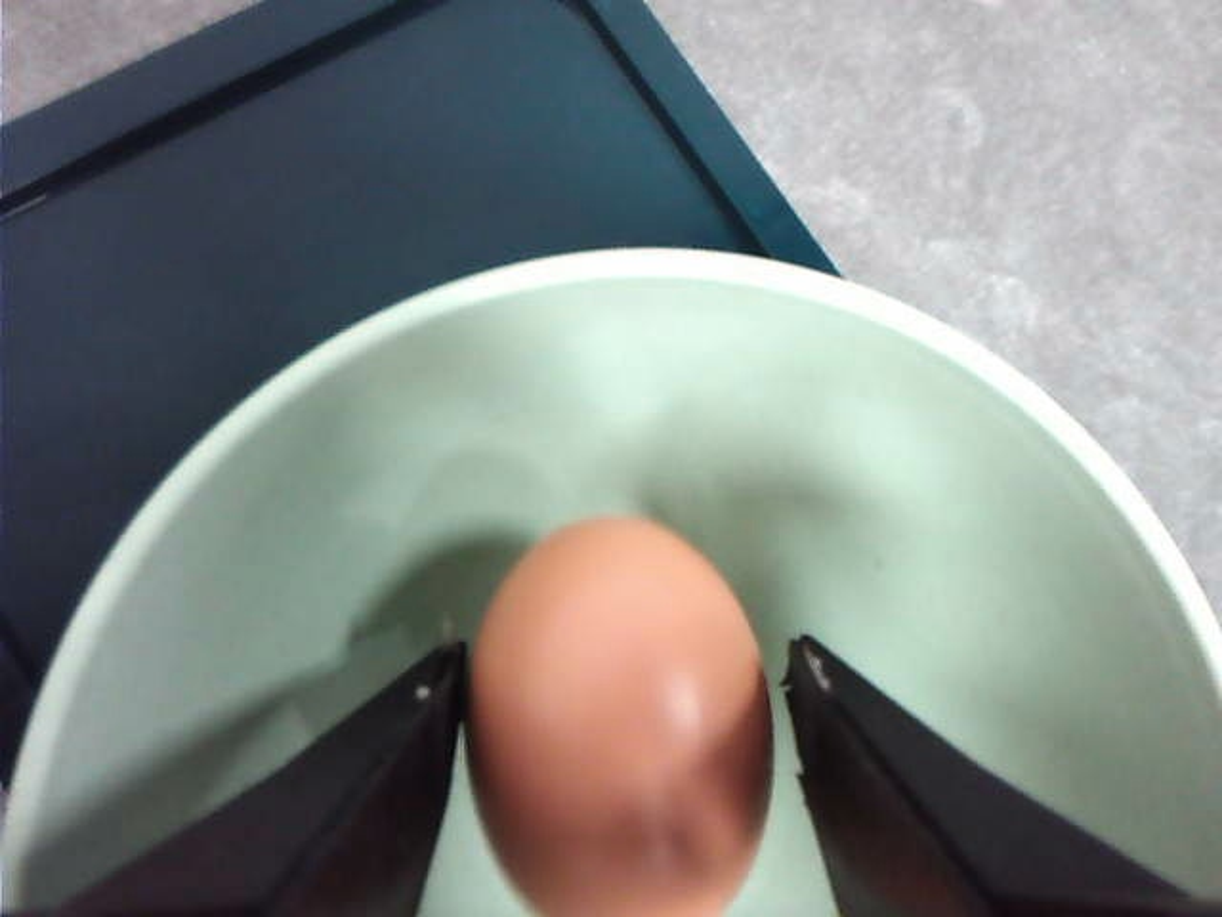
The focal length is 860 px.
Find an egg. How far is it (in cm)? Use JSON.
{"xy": [621, 721], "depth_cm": 9.9}
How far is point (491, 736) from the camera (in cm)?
10.6
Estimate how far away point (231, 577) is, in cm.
10.3
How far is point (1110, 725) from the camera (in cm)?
11.2
